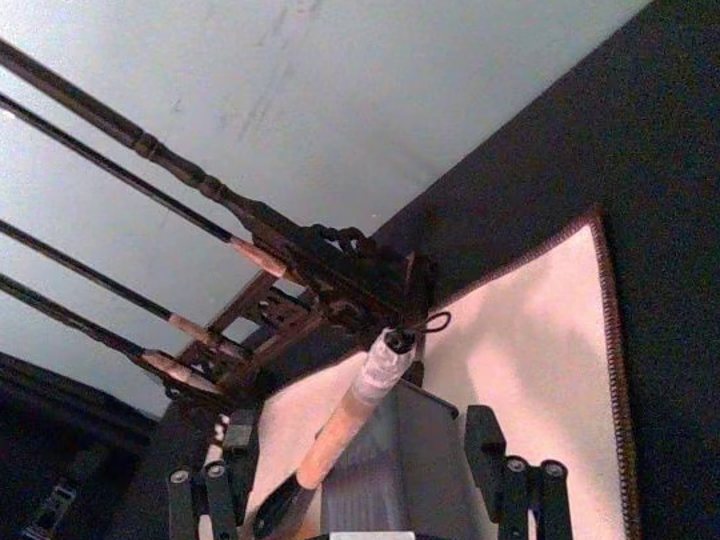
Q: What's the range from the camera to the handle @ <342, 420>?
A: Roughly 8.4 inches.
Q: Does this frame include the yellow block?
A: No.
